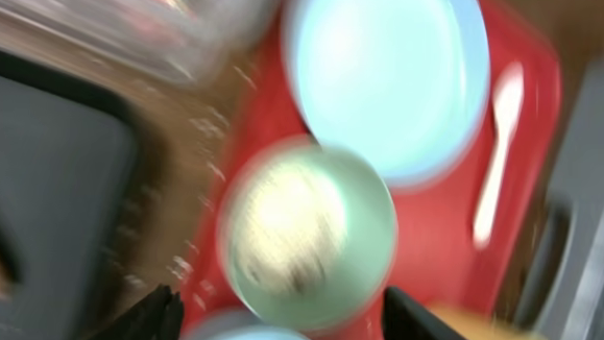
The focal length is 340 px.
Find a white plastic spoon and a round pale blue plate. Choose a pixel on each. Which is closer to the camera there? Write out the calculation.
White plastic spoon: at (508, 90), depth: about 31.7 cm
Round pale blue plate: at (388, 51), depth: about 26.9 cm
Depths: 26.9 < 31.7
Closer to the camera: round pale blue plate
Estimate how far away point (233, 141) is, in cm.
23.5
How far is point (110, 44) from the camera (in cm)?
19.9
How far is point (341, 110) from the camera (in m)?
0.258
